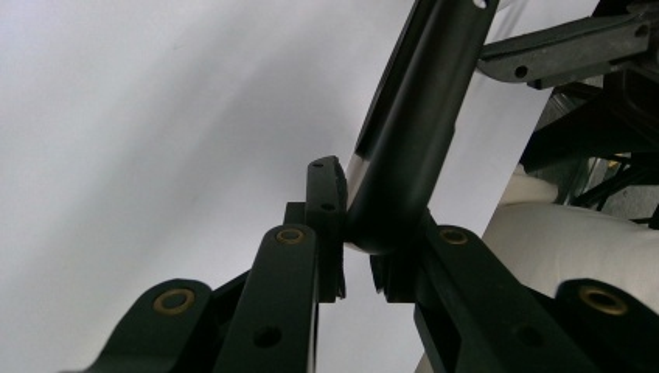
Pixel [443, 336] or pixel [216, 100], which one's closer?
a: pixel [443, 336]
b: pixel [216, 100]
a: pixel [443, 336]
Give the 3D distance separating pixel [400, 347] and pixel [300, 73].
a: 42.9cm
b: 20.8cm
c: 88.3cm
b: 20.8cm
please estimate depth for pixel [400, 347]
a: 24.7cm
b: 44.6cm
a: 24.7cm
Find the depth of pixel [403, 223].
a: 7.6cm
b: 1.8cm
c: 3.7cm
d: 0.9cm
a: 7.6cm
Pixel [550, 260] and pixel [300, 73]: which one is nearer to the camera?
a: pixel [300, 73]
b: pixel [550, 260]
a: pixel [300, 73]
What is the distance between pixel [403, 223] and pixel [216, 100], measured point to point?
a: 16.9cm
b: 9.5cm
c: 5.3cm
a: 16.9cm
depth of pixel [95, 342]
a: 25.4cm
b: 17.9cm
b: 17.9cm
